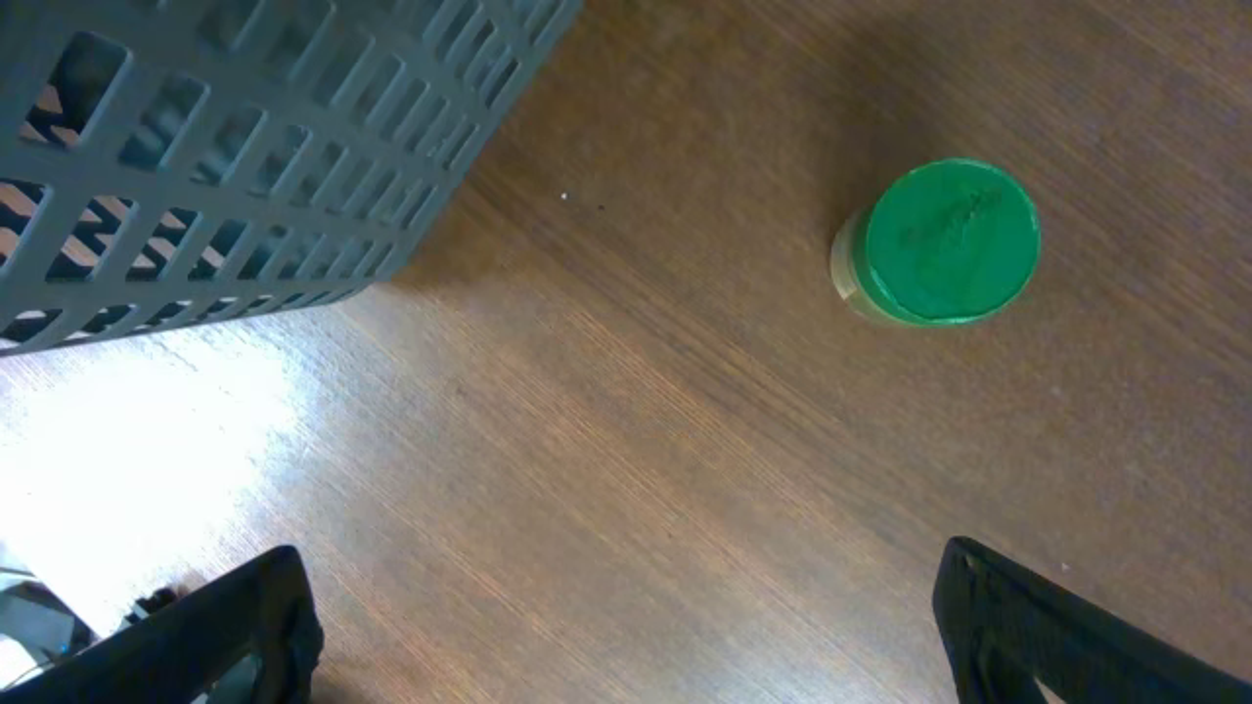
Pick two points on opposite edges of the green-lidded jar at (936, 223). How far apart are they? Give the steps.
True span ≈ 6.4 cm
Opposite edges: (936, 163), (936, 325)
Span in pixels = 325 - 163 = 162 px
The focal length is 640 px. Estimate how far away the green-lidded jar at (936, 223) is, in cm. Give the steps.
Distance from the camera = focal length × true span / span in pixels = 640 × 6.4 / 162 = 25.3 cm
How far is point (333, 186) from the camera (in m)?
0.23
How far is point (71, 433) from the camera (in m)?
0.42
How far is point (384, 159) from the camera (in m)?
0.26
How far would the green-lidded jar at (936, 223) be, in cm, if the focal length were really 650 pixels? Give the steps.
Distance from the camera = focal length × true span / span in pixels = 650 × 6.4 / 162 = 25.7 cm
